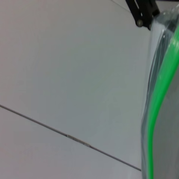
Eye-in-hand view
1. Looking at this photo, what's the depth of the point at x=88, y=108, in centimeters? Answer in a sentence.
From the viewpoint of this photo, the point at x=88, y=108 is 41.5 centimeters away.
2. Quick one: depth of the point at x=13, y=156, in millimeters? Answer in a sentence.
The camera sees the point at x=13, y=156 at a depth of 340 millimeters.
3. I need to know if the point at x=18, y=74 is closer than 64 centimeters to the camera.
yes
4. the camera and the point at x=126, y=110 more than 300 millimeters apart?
yes
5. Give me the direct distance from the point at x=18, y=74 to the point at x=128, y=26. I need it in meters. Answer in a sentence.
A string stretched from the point at x=18, y=74 to the point at x=128, y=26 would measure 0.279 meters.
